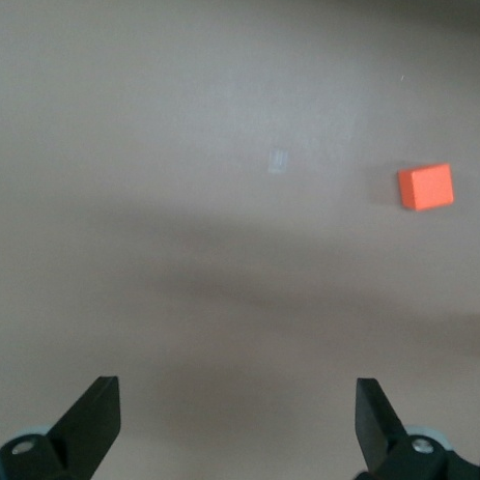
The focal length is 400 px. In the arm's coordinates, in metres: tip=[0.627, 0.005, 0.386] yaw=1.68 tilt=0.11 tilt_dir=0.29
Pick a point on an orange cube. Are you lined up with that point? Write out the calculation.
Orange cube: pixel (426, 185)
Where the gripper would land: (250, 223)
Gap right in the image ≈ 0.222 m
Gap up in the image ≈ 0.052 m
Image right, in the arm's axes = (cos(yaw), sin(yaw)) = (cos(1.68), sin(1.68)) = (-0.109, 0.994)
Image up, in the arm's axes = (-sin(yaw), cos(yaw)) = (-0.994, -0.109)
Move = gap right * image right + gap up * image up = 0.222 * (-0.109, 0.994) + 0.052 * (-0.994, -0.109) = (-0.076, 0.215) m
Goal = tip + move = (0.627, 0.005) + (-0.076, 0.215) = (0.551, 0.220) m
Length of the move = sqrt((-0.076)^2 + 0.215^2) = 0.228 m
Lined up (within 0.02 m)? 0.228 >= 0.02, so no
